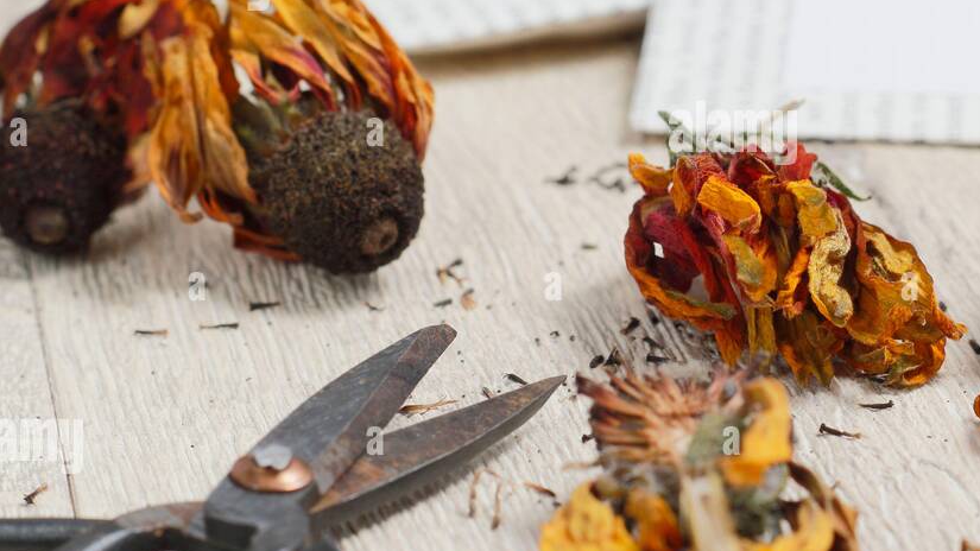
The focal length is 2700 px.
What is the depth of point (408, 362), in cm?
36.5
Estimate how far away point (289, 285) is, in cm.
40.7
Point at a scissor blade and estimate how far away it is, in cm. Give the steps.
Position in the image: (428, 451)
Endpoints: (310, 517), (563, 378)
Size in pixels = √((563 - 310)² + (517 - 378)²) = 289 px
True size ≈ 3.8 cm
Distance = focal length × true size / size in pixels = 2700 × 3.8 / 289 = 35.5 cm
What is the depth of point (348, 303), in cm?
40.2
